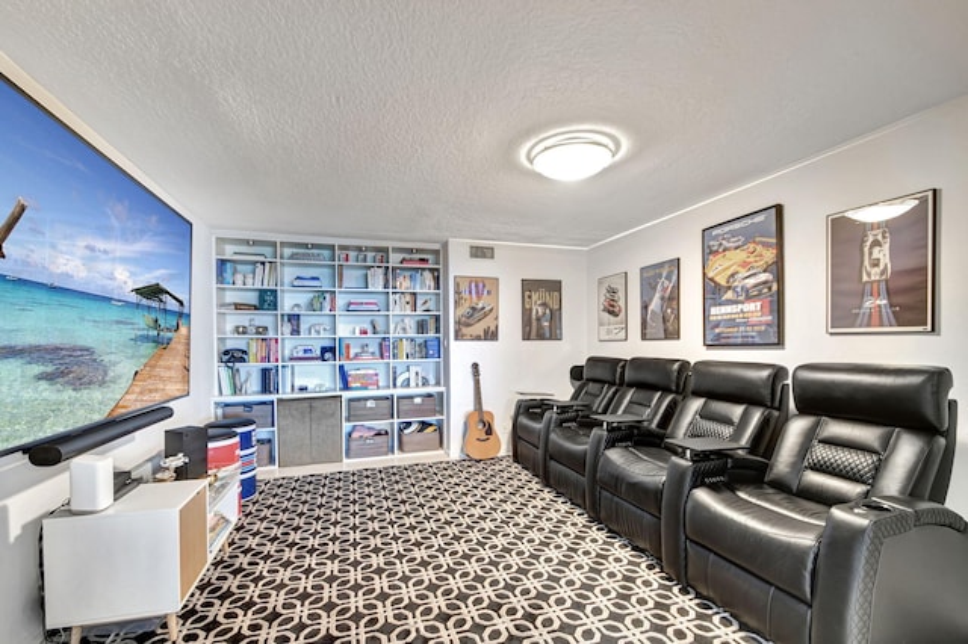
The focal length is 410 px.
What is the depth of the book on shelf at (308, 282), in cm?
445.7
